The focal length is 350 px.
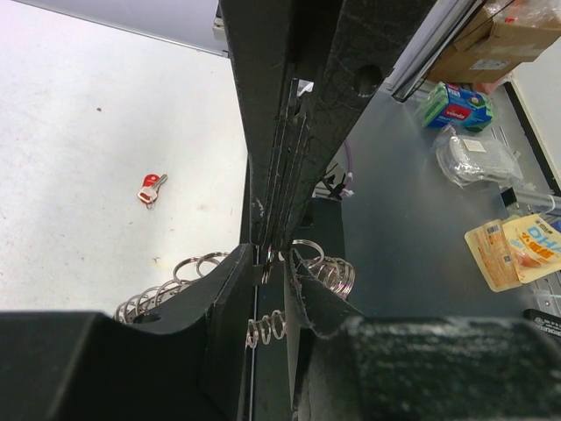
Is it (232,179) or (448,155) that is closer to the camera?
(232,179)

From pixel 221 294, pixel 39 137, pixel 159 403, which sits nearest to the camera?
pixel 159 403

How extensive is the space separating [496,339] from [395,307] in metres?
0.527

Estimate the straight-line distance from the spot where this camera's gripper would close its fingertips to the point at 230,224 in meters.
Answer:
0.358

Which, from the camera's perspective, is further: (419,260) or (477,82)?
(477,82)

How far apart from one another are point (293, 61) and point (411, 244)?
0.540m

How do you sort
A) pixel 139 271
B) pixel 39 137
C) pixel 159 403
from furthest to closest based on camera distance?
pixel 39 137
pixel 139 271
pixel 159 403

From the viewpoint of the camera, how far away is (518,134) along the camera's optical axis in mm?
2272

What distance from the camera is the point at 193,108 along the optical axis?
1.902 ft

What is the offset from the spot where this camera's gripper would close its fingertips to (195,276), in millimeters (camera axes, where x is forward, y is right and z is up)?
(302, -103, -64)

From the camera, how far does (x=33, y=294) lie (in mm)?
387

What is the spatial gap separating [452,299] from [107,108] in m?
0.626

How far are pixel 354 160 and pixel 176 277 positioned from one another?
1.239 ft

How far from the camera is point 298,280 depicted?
0.338ft

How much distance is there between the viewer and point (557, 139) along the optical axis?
2.164 meters

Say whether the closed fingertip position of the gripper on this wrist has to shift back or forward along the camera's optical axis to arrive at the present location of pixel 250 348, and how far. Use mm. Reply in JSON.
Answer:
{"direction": "forward", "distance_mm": 283}

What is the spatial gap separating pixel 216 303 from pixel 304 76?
0.069 meters

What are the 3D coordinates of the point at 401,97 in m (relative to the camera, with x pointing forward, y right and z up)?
(0.753, 0.271, 0.256)

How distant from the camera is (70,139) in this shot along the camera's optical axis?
48.8cm

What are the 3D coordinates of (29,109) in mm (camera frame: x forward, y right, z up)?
(491, -359, 151)

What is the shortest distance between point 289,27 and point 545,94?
2.890 meters

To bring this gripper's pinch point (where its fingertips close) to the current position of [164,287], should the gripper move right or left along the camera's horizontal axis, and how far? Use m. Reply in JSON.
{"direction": "left", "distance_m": 0.137}

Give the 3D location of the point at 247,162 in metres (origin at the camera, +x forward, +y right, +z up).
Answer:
(0.563, -0.051, 0.084)

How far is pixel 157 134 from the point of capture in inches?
21.03

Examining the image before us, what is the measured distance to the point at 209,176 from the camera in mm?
527

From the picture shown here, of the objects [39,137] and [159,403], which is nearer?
[159,403]

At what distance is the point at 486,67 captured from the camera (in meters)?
0.860
